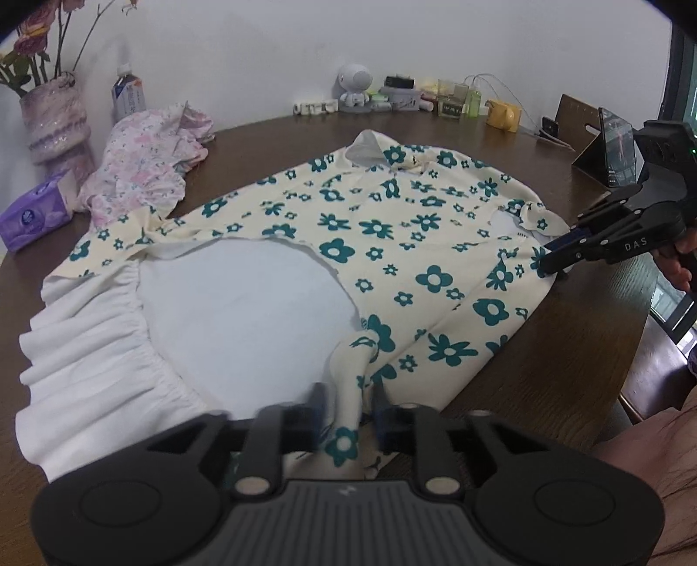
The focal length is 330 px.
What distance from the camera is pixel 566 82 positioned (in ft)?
3.605

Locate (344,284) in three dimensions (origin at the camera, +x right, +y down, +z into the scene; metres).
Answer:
(-0.003, -0.024, 0.245)

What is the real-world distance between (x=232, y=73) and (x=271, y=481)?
0.775m

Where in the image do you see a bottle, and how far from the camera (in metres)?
(128, 96), 0.384 metres

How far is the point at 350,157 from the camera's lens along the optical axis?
1.300ft

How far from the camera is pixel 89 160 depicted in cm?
42.9

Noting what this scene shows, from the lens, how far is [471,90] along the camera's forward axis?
2.493 feet

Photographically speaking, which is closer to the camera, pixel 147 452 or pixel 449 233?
pixel 147 452

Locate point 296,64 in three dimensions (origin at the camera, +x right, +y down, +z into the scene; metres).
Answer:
(-0.123, -0.601, 0.594)

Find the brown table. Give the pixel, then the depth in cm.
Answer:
[553,374], 19.7 cm

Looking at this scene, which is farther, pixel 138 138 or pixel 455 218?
pixel 138 138

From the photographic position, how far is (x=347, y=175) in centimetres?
37.1

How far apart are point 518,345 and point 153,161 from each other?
1.591ft

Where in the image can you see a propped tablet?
(614,143)

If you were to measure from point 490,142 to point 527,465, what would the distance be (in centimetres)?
74.1

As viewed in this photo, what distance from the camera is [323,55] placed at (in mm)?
607

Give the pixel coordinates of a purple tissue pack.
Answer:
(34, 213)

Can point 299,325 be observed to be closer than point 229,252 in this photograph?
Yes

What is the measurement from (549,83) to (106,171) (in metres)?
1.871

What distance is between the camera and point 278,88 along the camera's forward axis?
2.021ft

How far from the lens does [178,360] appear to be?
0.192 metres
